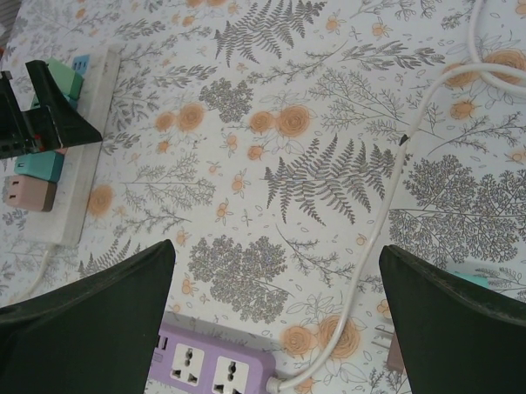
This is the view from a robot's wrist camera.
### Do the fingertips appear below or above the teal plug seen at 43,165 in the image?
Below

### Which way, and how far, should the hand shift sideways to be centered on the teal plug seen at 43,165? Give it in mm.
Left 314 mm

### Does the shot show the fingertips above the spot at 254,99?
No

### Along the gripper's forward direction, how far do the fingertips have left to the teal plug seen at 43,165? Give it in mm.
251 mm

